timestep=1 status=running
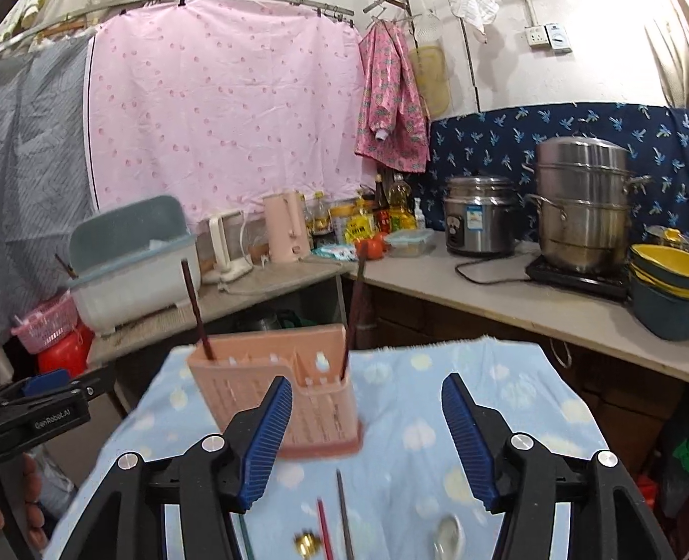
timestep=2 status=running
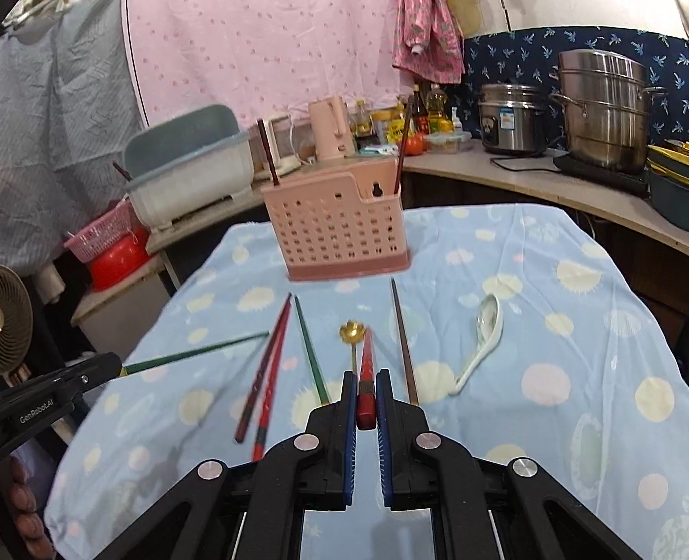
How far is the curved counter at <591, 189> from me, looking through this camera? 0.543 metres
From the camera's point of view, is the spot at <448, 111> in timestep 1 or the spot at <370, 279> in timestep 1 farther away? the spot at <448, 111> in timestep 1
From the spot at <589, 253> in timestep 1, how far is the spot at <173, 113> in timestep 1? 1.287 metres
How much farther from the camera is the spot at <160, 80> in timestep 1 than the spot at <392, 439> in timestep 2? 0.694 metres
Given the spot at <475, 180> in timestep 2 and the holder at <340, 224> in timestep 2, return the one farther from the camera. the spot at <475, 180> in timestep 2
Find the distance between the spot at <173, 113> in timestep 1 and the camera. 0.835 metres
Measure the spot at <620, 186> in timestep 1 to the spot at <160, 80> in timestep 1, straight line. 1.362 metres
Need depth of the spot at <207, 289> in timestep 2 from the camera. 0.514 metres
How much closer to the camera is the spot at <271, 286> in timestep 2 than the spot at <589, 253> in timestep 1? 0.079 metres
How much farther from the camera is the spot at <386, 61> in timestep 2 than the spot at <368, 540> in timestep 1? 0.978 metres
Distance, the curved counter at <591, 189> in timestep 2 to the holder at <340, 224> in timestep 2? 0.617 metres
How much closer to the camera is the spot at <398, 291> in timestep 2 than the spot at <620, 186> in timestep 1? 0.073 metres
